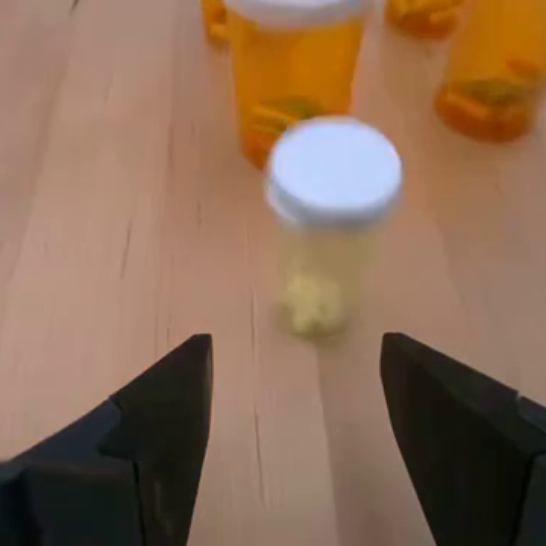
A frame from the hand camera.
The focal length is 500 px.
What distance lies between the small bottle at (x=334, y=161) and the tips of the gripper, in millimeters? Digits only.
42
